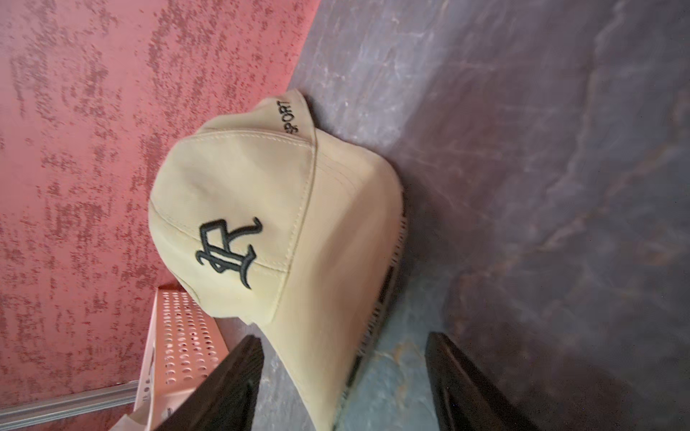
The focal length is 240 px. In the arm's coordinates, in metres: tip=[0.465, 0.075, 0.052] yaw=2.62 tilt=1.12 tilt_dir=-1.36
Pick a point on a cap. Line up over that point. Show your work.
Cap: pixel (262, 209)
Where the gripper would land: (359, 345)
Error right in the image ~ -0.072 m
Error up in the image ~ 0.066 m
Image right, in the arm's axes = (cos(yaw), sin(yaw)) = (cos(2.62), sin(2.62)) = (-0.867, 0.498)
Image up, in the arm's axes = (-sin(yaw), cos(yaw)) = (-0.498, -0.867)
Move = error right * image right + error up * image up = -0.072 * (-0.867, 0.498) + 0.066 * (-0.498, -0.867) = (0.030, -0.093) m
Target = tip + move = (0.465, 0.075) + (0.030, -0.093) = (0.495, -0.018) m
Distance to move = sqrt(0.030**2 + (-0.093)**2) = 0.098 m
Lined up to begin with (within 0.02 m)? 0.098 >= 0.02, so no
